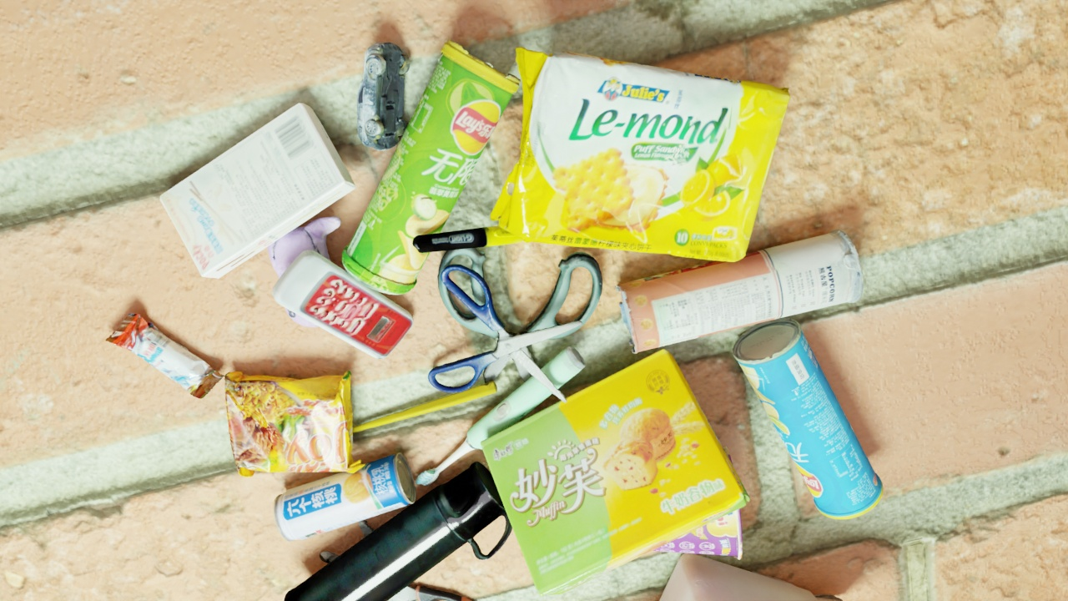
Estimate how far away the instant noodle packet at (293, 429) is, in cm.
74.5
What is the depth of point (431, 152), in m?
0.63
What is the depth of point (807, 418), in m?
0.74
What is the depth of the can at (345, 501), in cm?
78.0
